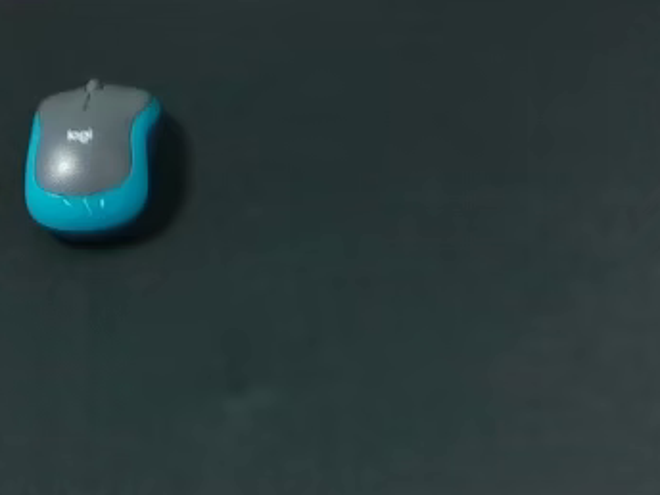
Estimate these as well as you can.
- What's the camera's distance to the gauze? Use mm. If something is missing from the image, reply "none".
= none
- Has the mouse got more than 200 mm of space between it and the camera? If something is missing from the image, reply "none".
= Yes
- If you stretched a string from pixel (129, 89) straight to pixel (185, 259), how long would it be? Use mm.
= 94
- Find the distance between pixel (488, 164) and the camera. Use mm.
= 530
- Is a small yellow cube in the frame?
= No
